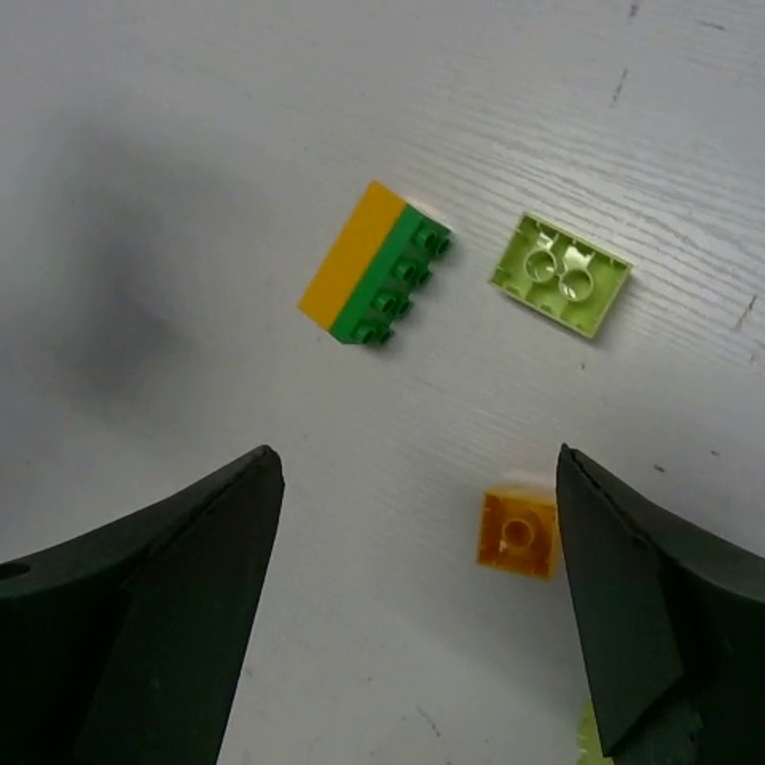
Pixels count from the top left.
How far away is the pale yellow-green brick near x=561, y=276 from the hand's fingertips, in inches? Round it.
Distance from the claw tips to the pale yellow-green brick near x=561, y=276 is estimated at 5 in.

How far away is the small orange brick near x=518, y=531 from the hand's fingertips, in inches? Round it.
Distance from the claw tips to the small orange brick near x=518, y=531 is estimated at 5 in.

